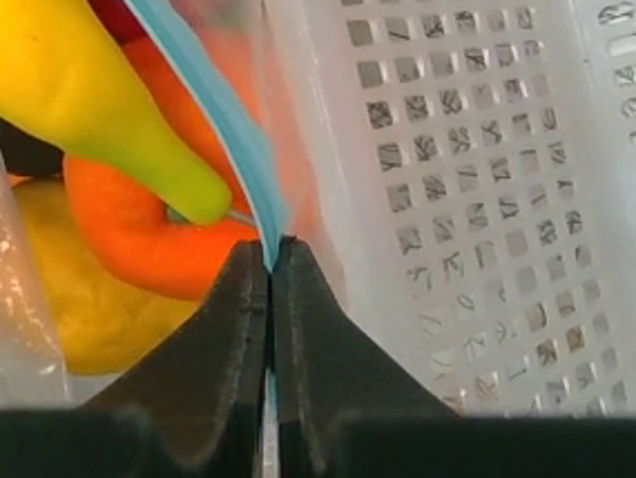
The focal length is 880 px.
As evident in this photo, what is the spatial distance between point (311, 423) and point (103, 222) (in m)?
0.15

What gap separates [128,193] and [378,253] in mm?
62

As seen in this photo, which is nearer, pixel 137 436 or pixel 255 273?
pixel 137 436

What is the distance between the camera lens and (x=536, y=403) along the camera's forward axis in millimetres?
240

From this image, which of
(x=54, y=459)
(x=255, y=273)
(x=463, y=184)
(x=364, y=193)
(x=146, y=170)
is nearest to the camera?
(x=54, y=459)

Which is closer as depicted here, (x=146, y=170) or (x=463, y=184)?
(x=146, y=170)

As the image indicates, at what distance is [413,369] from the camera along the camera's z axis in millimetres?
215

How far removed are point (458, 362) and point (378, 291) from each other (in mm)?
31

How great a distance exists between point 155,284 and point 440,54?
0.323ft

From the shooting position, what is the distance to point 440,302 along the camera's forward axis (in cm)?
22.4

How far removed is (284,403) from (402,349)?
5.22 inches

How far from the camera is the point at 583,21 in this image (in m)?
0.27

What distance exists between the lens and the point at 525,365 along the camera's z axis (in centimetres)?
24.0

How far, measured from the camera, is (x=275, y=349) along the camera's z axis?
104mm

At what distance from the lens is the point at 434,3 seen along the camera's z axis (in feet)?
0.78

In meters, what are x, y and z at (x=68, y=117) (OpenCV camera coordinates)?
(-0.052, -0.025, 0.179)

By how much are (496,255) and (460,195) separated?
0.76 inches

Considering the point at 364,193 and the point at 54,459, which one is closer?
the point at 54,459

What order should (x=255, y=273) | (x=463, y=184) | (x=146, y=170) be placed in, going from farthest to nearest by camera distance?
1. (x=463, y=184)
2. (x=146, y=170)
3. (x=255, y=273)

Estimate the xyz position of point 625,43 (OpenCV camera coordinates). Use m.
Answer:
(0.093, -0.059, 0.263)

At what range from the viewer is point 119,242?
0.22m

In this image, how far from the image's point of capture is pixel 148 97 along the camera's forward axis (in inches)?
7.31

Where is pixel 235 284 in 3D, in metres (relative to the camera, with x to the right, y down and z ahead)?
(-0.011, 0.006, 0.121)
